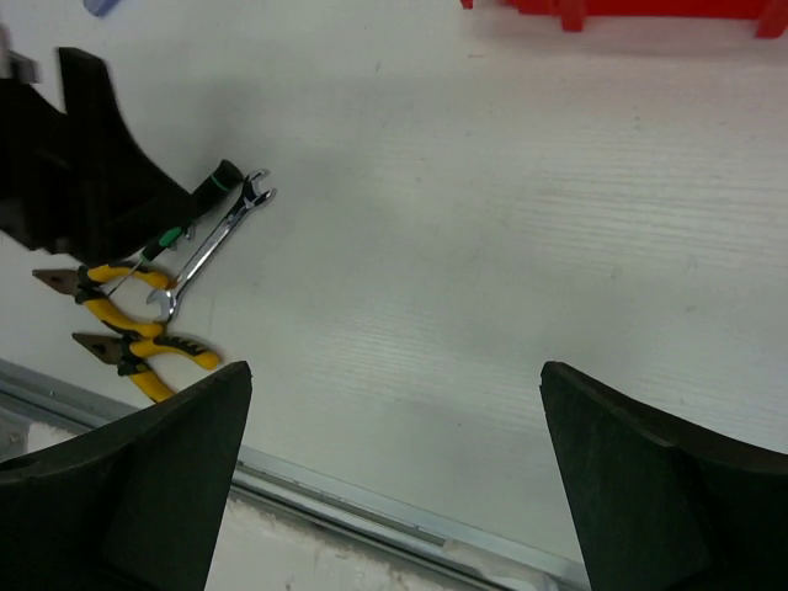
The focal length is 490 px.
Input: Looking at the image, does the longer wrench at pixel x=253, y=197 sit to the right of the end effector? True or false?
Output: false
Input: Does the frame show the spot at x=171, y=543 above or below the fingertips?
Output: below
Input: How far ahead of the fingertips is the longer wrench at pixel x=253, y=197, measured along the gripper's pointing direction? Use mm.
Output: 195
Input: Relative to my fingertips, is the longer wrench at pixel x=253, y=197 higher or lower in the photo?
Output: higher
